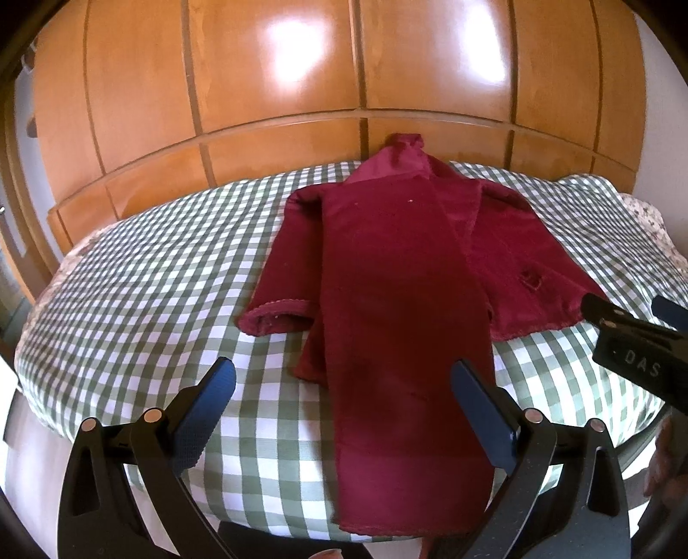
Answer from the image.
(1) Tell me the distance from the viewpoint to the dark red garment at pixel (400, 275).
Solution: 22.7 cm
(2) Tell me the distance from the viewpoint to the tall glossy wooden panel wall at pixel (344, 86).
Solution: 47.0 cm
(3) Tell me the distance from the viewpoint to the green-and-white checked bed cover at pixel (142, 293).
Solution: 31.1 cm
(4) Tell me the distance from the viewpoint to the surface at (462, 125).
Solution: 52.6 cm
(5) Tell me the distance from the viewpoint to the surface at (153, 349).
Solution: 23.4 cm
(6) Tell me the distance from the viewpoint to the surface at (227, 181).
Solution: 61.6 cm
